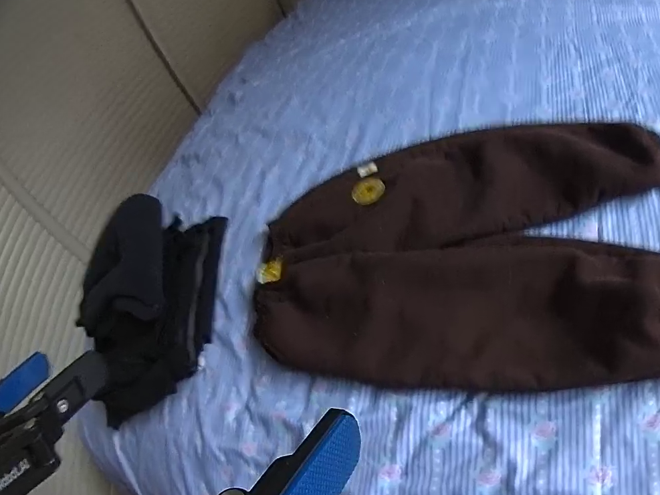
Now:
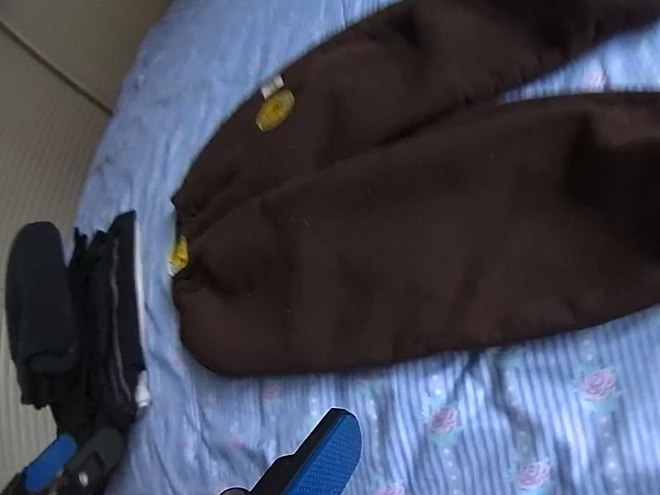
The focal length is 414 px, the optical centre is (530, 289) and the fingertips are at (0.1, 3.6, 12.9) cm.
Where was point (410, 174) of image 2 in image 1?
[456, 271]
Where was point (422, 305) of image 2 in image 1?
[446, 354]
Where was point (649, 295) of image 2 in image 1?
[586, 380]
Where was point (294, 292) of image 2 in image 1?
[362, 325]
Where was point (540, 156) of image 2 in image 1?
[540, 279]
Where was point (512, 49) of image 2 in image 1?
[541, 197]
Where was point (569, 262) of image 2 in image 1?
[542, 349]
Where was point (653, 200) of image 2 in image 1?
[601, 321]
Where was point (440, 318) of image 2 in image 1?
[455, 365]
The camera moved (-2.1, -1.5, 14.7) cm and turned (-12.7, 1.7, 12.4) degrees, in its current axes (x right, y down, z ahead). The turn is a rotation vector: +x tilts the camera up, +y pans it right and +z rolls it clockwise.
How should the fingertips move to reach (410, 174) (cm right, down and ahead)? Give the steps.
In image 1: (456, 271)
Lens distortion: too large to triangulate
Estimated depth ≈ 25.2 cm
Right of the camera ≈ -7.7 cm
Down from the camera ≈ -7.4 cm
From the fingertips = (right, down, depth) − fingertips = (-7.7, -7.4, 25.2) − (0.1, 3.6, 12.9) = (-7.8, -11.0, 12.3) cm
Is that point where the fingertips would close? no
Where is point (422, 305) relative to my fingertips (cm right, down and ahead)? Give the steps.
In image 1: (446, 354)
Lens distortion: too large to triangulate
Estimated depth ≈ 24.8 cm
Right of the camera = (x − centre x) × depth ÷ focal length = (422 − 530) × 24.8 ÷ 414 = -6.5 cm
Down from the camera = (y − centre y) × depth ÷ focal length = (305 − 289) × 24.8 ÷ 414 = 1.0 cm
From the fingertips = (right, down, depth) − fingertips = (-6.5, 1.0, 24.8) − (0.1, 3.6, 12.9) = (-6.6, -2.6, 11.9) cm
Is that point where the fingertips would close? no
